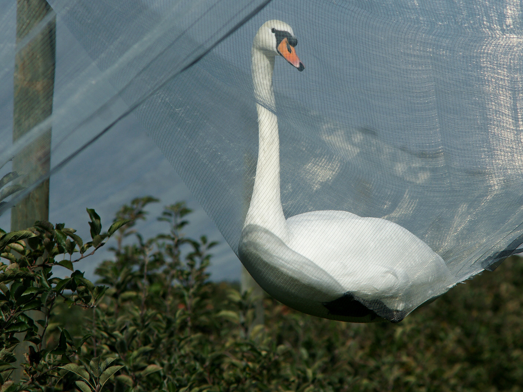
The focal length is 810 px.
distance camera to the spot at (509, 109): 7.3 ft
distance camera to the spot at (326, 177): 7.3 ft
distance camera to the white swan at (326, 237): 7.0 ft
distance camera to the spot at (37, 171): 5.8 ft
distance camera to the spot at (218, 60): 6.9 ft
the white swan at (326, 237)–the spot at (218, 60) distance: 1.8 ft
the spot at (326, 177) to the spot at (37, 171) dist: 2.5 ft
